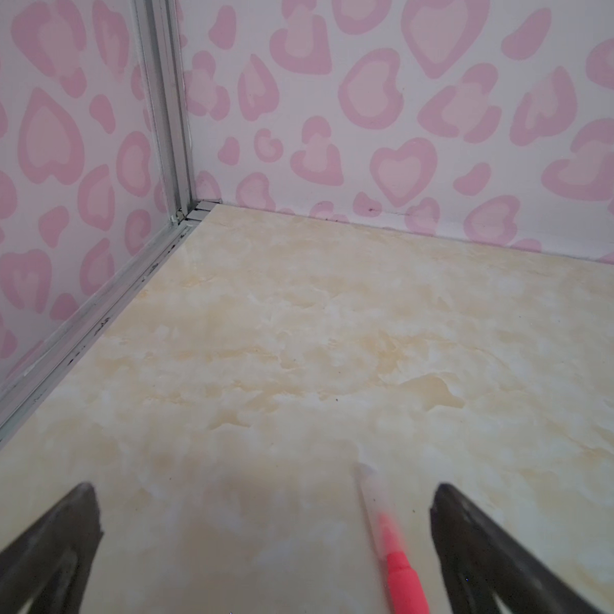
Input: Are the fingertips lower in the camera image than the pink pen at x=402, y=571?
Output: No.
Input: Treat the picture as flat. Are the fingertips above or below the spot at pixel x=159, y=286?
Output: Below.
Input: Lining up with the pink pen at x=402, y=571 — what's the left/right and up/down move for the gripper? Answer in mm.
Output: Right 68 millimeters / down 90 millimeters.
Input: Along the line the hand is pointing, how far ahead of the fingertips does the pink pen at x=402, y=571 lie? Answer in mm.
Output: 31 millimeters.
